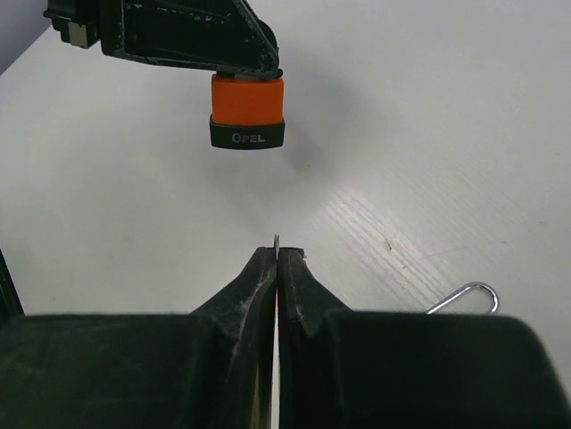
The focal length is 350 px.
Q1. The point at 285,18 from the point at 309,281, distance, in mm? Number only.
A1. 325

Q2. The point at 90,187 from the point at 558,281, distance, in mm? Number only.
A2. 412

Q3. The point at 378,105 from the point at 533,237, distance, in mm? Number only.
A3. 150

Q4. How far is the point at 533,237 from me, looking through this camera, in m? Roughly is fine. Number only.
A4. 0.23

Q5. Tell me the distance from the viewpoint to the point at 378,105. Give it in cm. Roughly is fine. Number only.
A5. 29

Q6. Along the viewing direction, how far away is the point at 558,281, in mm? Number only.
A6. 220

